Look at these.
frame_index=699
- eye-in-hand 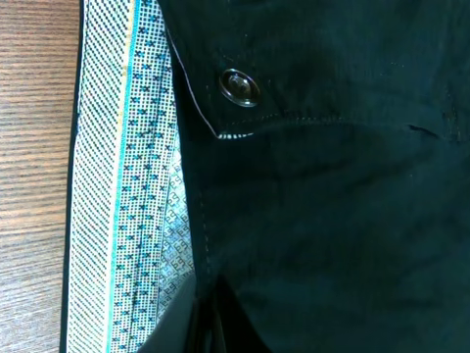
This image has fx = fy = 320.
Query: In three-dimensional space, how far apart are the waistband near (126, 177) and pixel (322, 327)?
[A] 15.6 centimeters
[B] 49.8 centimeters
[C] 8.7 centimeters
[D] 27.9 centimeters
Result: [A] 15.6 centimeters
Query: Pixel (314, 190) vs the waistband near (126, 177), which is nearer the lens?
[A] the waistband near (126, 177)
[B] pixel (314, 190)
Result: [A] the waistband near (126, 177)
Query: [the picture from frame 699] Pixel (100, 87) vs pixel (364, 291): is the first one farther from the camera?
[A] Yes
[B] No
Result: [B] No
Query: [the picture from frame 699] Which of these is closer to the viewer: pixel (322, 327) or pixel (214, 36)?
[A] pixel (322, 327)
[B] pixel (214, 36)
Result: [B] pixel (214, 36)
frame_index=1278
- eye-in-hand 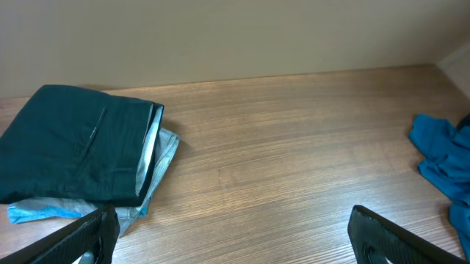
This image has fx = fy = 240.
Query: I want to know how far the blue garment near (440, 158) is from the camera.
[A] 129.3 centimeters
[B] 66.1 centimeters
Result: [B] 66.1 centimeters
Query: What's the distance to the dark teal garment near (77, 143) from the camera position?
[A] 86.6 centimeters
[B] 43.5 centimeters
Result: [B] 43.5 centimeters
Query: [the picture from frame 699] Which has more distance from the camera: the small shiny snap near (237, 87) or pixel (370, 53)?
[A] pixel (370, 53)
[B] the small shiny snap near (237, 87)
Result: [A] pixel (370, 53)
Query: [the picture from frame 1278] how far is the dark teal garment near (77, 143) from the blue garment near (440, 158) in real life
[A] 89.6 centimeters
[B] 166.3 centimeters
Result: [A] 89.6 centimeters
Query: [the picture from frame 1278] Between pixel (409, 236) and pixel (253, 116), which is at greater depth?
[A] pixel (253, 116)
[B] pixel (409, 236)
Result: [A] pixel (253, 116)
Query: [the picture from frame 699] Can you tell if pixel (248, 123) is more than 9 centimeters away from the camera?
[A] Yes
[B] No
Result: [A] Yes
